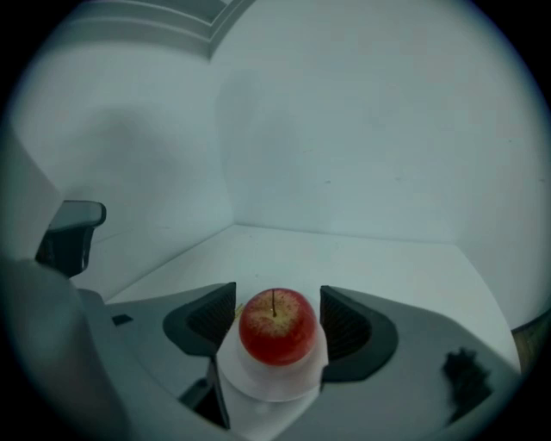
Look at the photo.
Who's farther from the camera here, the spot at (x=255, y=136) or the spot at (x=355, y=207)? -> spot at (x=255, y=136)
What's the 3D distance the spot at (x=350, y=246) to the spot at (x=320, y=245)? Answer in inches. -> 3.0
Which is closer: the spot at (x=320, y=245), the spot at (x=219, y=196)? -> spot at (x=320, y=245)
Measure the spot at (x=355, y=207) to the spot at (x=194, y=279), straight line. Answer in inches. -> 17.5
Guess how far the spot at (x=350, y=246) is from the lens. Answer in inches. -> 11.7
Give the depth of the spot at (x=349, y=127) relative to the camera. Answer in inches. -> 9.6
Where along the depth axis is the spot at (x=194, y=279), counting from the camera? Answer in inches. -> 10.6
